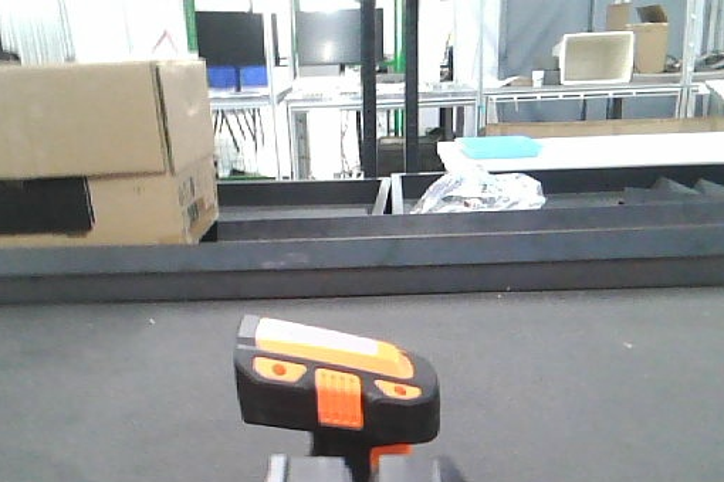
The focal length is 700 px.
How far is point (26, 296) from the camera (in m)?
0.953
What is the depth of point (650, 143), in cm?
236.9
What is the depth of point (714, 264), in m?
0.905
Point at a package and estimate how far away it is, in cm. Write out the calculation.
Location: (68, 155)
Opposite edges: (56, 66), (62, 245)
Span in the image = √((62 - 56)² + (245 - 66)²) = 179 px
True span ≈ 23.0 cm
Depth = focal length × true span / span in the image = 700 × 23.0 / 179 = 89.9 cm
